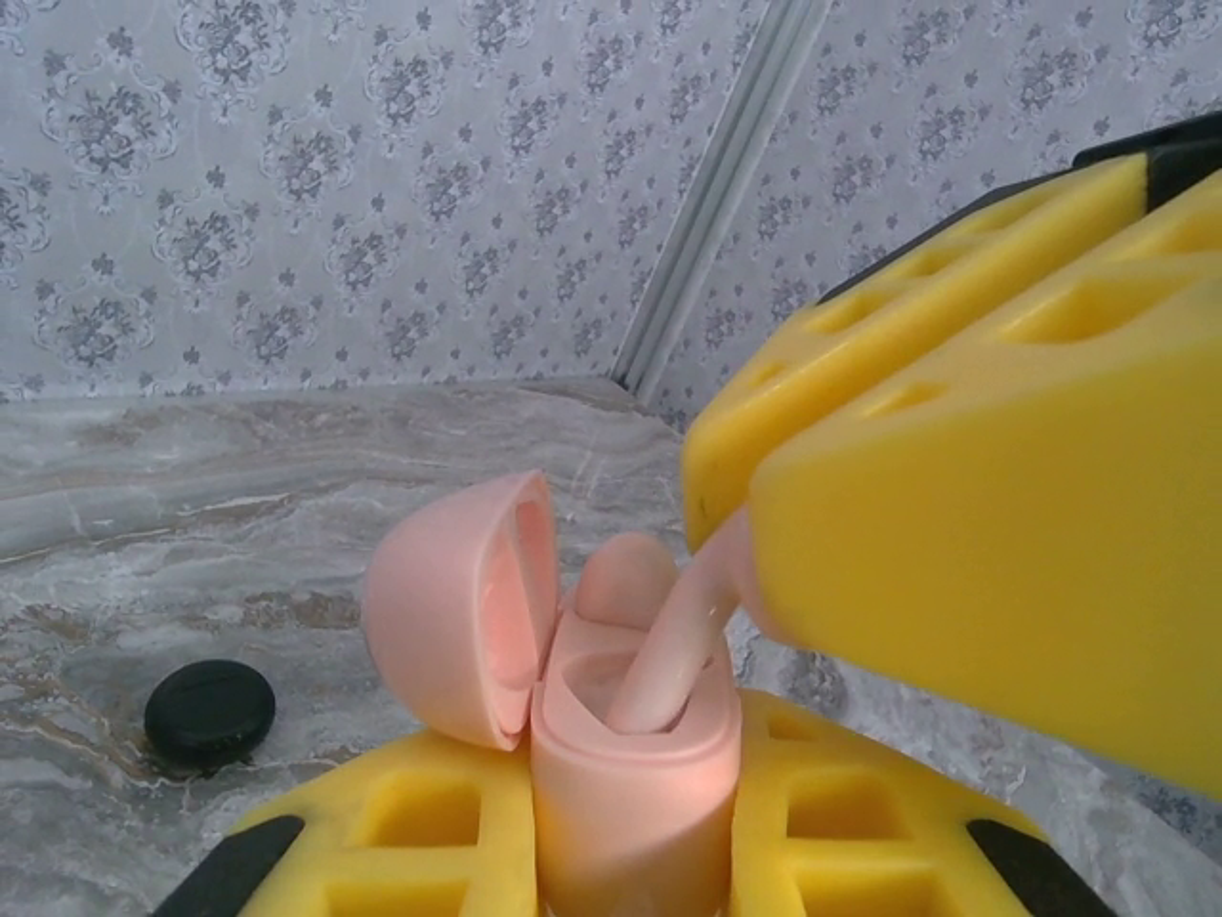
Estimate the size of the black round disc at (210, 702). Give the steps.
Actual size: about 4.6 cm
Edges: (210, 660), (210, 767)
Size in the image = 767 - 660 = 107 px
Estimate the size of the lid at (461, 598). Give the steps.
Actual size: about 2.5 cm
Edges: (461, 491), (461, 740)
Size in the image = 740 - 491 = 249 px
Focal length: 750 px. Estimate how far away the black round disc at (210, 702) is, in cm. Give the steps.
Distance = focal length * actual size / size in the image = 750 * 4.6 / 107 = 32.2 cm
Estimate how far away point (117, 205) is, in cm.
44.6
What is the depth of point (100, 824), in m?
0.28
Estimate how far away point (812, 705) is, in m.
0.49
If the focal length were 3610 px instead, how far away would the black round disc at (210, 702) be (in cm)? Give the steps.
Distance = focal length * actual size / size in the image = 3610 * 4.6 / 107 = 155.2 cm
